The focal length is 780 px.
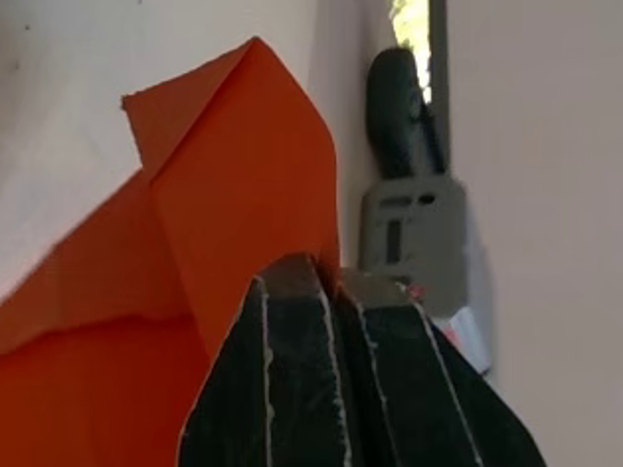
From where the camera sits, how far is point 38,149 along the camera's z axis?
222 mm

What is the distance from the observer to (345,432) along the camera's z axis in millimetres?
64

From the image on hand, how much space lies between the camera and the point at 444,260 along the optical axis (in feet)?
1.38

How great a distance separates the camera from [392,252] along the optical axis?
436mm

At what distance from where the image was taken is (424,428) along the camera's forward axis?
0.217 ft

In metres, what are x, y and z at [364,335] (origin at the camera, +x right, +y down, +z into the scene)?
(0.005, 0.010, 0.075)

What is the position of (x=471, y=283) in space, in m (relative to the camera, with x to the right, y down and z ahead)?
(0.084, 0.026, 0.414)

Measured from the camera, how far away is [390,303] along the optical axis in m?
0.08

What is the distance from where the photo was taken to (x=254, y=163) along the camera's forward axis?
128 mm

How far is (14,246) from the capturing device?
0.21 meters

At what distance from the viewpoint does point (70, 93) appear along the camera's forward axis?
0.24 m

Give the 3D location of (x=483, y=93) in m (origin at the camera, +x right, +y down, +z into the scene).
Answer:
(0.142, -0.116, 0.644)
